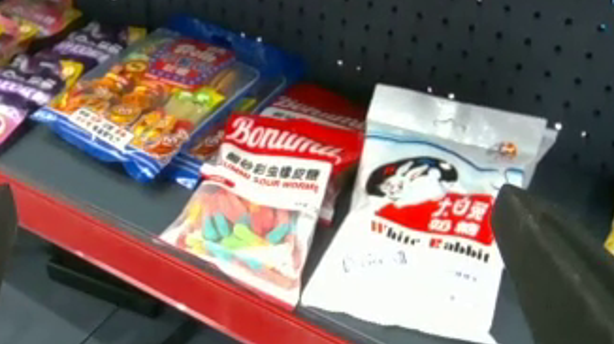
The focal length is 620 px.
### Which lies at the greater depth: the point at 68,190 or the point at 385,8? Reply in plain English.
Probably the point at 385,8.

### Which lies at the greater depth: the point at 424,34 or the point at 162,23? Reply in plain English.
Probably the point at 162,23.

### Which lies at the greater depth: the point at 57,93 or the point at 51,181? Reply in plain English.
Probably the point at 57,93.

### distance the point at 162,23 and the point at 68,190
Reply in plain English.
The distance is about 11.9 in.

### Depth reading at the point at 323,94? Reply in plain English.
26.7 in.

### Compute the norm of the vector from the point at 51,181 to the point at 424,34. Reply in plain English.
About 14.8 in apart.

